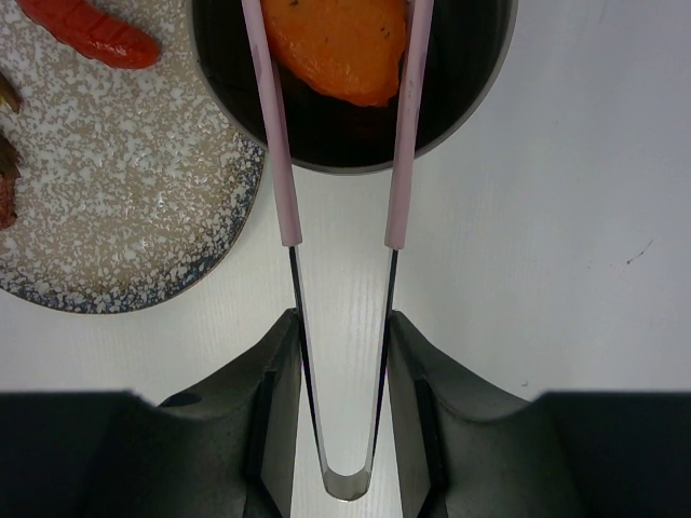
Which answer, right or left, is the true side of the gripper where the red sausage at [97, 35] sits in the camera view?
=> Left.
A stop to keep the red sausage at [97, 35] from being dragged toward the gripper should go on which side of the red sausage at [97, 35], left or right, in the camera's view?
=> Right.
